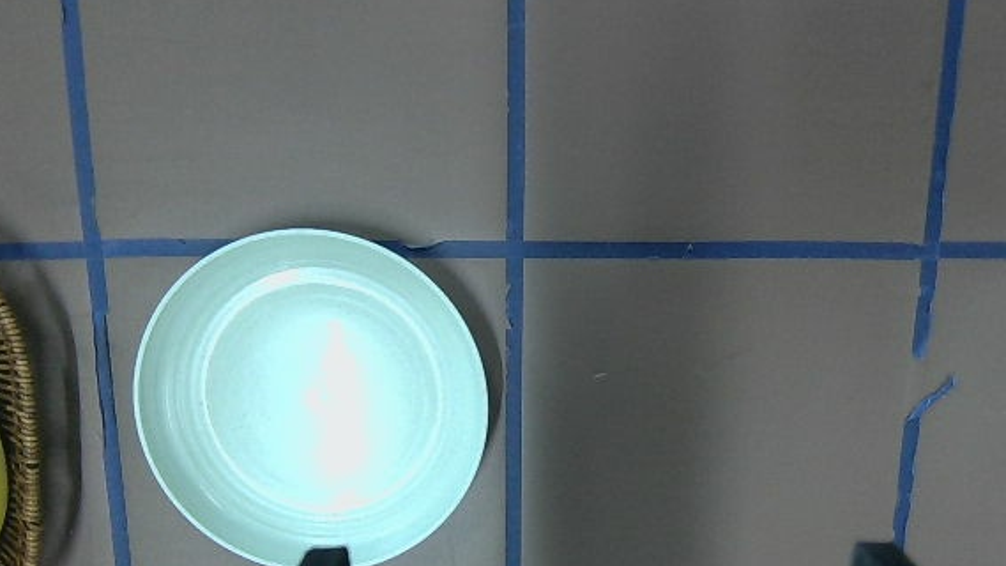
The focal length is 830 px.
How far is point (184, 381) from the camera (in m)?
0.466
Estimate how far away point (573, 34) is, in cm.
44.3
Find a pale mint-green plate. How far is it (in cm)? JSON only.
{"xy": [310, 381], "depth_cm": 47.2}
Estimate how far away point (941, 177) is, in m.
0.462
